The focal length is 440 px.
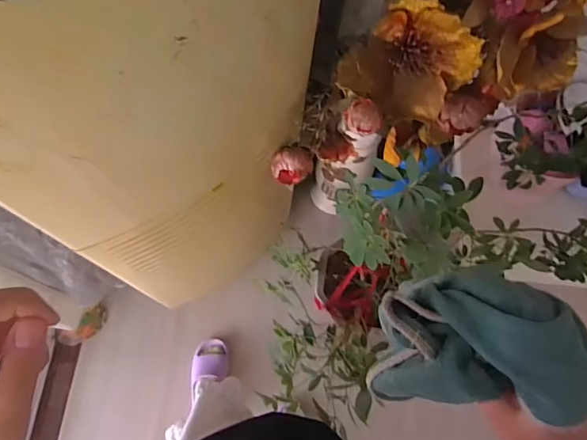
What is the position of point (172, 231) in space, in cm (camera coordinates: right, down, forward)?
(-22.4, 1.9, 81.6)

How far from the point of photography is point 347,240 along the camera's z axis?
2.525 ft

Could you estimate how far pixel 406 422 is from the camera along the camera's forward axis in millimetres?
1355

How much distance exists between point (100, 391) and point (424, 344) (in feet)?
4.132

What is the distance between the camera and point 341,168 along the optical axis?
1.232m

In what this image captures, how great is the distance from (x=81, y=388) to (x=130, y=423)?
0.183 meters

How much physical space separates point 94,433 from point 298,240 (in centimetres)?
78.9

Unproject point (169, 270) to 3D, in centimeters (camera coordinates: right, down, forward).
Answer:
(-34.6, 13.7, 123.3)

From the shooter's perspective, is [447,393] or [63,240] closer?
[447,393]

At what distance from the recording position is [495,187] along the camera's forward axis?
1.219 meters

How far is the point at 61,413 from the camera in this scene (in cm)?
130.3

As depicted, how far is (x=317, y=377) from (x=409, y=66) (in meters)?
0.795

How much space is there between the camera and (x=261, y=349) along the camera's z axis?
1357mm

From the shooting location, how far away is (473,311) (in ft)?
0.930

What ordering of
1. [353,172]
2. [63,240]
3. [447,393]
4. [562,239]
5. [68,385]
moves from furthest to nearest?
[68,385]
[353,172]
[562,239]
[63,240]
[447,393]

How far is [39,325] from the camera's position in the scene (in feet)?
0.736

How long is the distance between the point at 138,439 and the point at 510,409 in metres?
1.224

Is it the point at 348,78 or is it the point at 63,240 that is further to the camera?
the point at 348,78

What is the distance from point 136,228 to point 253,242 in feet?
1.762

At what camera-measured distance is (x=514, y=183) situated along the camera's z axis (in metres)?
0.906

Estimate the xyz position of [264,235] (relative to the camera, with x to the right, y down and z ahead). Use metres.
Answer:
(-0.084, 0.041, 1.260)

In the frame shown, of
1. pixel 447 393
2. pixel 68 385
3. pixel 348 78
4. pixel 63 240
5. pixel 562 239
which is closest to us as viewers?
pixel 447 393

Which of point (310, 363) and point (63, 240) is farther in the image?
point (310, 363)
